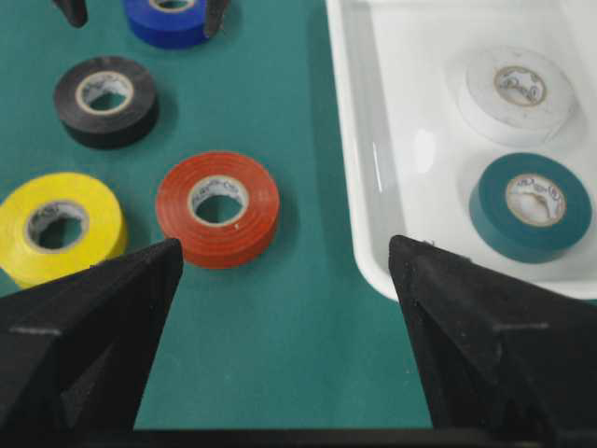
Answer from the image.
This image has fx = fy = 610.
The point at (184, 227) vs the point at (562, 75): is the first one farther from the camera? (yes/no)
no

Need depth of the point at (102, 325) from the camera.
The point at (102, 325) sits about 4.2 inches away.

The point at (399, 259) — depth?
Looks like 5.6 inches.

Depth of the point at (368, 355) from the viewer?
Approximately 13.2 inches.

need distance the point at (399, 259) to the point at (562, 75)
I get 13.4 inches.

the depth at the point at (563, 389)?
Depth: 3.0 inches.

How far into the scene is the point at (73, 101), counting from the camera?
15.2 inches.

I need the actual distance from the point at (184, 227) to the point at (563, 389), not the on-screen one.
Around 11.3 inches, point to point.

